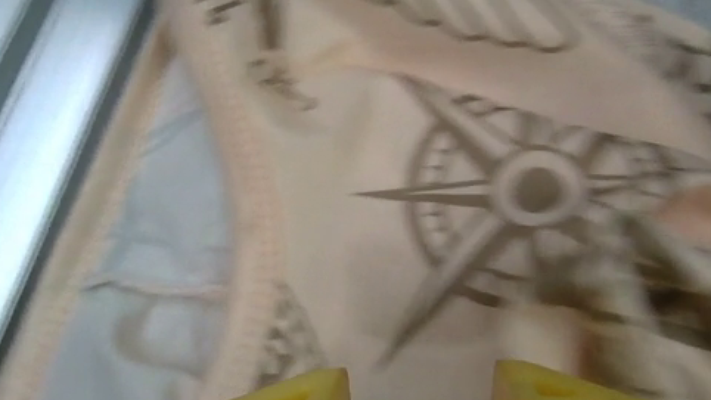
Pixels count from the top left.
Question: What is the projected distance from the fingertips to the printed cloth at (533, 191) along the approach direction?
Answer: 2.9 inches or so.

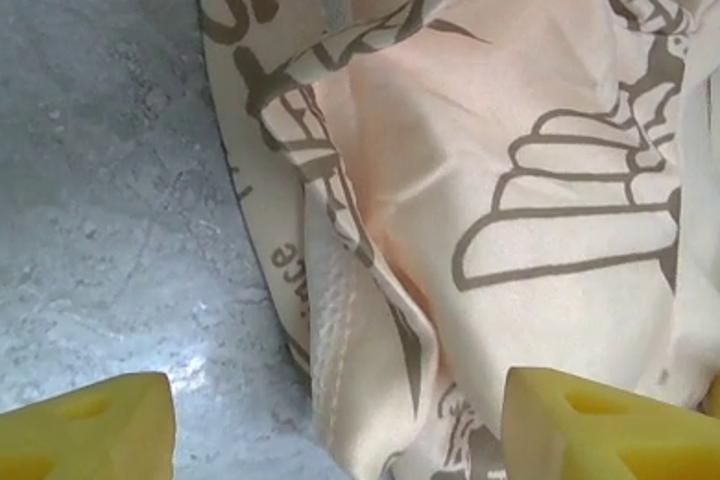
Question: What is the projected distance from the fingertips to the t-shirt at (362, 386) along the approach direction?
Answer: 1.2 inches or so.

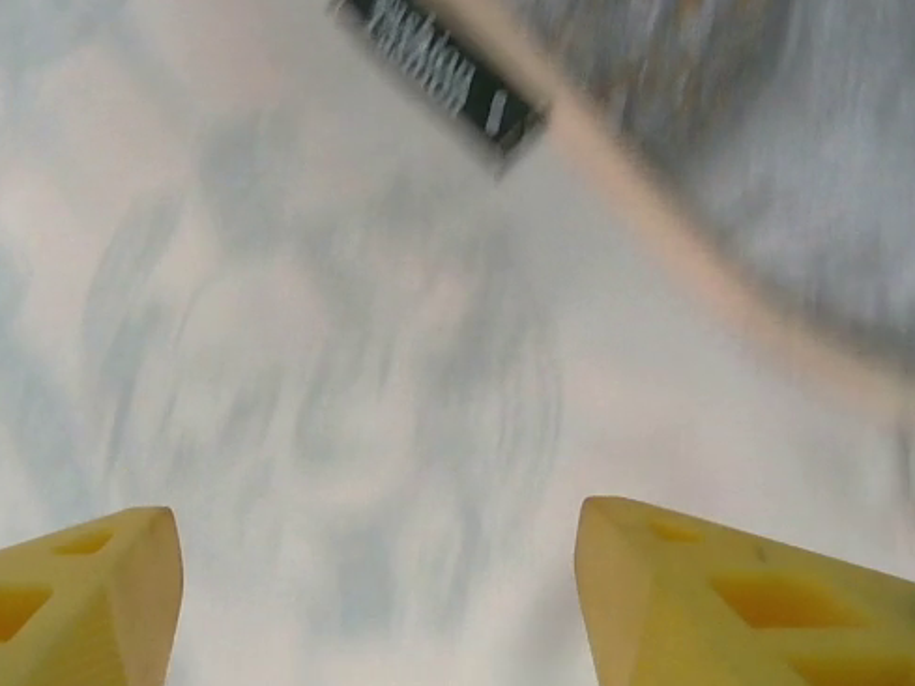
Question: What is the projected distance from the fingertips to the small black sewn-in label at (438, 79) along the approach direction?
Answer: 3.3 inches or so.

